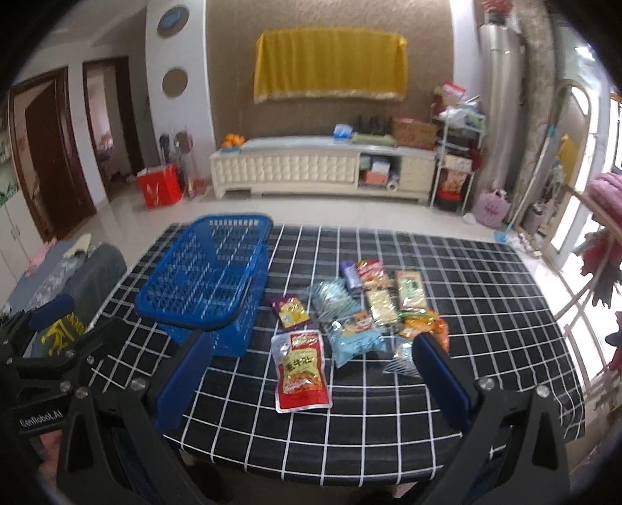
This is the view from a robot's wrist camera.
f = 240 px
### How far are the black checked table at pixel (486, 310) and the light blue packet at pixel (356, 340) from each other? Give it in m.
0.31

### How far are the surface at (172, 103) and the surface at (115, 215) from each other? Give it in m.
1.27

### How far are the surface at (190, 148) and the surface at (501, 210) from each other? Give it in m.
2.67

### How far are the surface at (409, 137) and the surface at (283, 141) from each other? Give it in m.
0.93

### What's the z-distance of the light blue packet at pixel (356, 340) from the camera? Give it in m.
0.34

